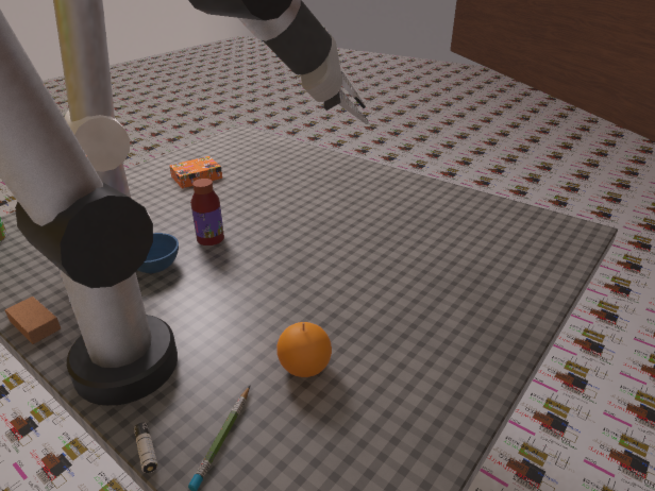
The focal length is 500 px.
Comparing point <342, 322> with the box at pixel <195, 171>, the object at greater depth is the box at pixel <195, 171>.
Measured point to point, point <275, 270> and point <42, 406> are 44 inches apart.
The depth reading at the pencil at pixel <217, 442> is 19 inches.
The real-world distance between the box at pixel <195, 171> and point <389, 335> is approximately 22 inches.
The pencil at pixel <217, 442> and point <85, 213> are 10 inches apart.
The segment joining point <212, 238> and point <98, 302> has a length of 13 inches.
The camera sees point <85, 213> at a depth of 16 inches.
